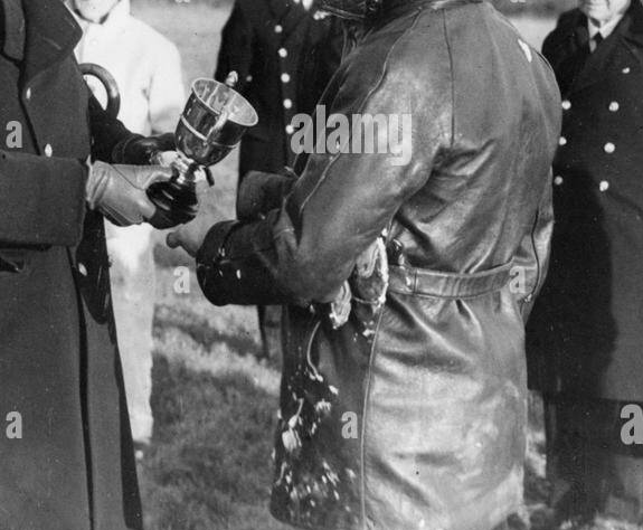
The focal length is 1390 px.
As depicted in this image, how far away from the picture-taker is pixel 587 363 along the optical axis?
5.79m

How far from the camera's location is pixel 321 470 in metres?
3.56

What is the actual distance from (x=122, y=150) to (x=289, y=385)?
1.06 metres

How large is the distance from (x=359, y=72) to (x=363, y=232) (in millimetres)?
403

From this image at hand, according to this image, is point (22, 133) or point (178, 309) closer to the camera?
point (22, 133)

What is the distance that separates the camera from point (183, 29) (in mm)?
7583

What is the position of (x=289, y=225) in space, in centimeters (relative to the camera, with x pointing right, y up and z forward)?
(-8, 10, 339)

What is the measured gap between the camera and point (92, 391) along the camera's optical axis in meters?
3.88

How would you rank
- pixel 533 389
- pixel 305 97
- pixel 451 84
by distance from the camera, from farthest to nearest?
pixel 305 97
pixel 533 389
pixel 451 84

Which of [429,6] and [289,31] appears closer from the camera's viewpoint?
[429,6]

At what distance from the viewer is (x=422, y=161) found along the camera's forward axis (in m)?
3.38

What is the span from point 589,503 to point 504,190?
2635 millimetres

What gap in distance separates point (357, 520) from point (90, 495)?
2.65ft

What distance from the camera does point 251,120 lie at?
11.9ft

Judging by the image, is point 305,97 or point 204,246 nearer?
point 204,246

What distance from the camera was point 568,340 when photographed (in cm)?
584

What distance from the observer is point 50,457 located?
3.79 m

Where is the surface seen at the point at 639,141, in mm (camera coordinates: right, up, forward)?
(1301, 506, 5665)

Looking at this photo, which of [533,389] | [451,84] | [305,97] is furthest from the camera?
[305,97]

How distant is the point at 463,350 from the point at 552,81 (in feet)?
2.64

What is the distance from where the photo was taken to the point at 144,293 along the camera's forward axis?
6658 mm

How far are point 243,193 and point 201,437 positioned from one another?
2924 millimetres

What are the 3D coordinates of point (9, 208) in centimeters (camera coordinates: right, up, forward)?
(-79, 14, 355)
